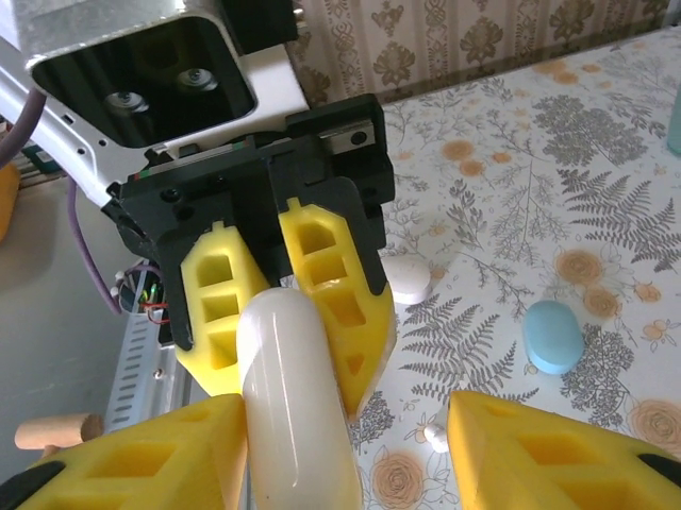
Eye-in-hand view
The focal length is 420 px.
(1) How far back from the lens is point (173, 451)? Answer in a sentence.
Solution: In this image, the depth of point (173, 451) is roughly 6.9 centimeters.
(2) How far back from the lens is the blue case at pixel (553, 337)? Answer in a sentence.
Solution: In this image, the depth of the blue case at pixel (553, 337) is roughly 32.5 centimeters.
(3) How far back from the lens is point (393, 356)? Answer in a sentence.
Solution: In this image, the depth of point (393, 356) is roughly 37.5 centimeters.
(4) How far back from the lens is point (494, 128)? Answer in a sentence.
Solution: In this image, the depth of point (494, 128) is roughly 54.3 centimeters.
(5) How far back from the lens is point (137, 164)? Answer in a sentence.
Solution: In this image, the depth of point (137, 164) is roughly 36.0 centimeters.
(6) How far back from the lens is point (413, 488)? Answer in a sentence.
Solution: In this image, the depth of point (413, 488) is roughly 30.6 centimeters.
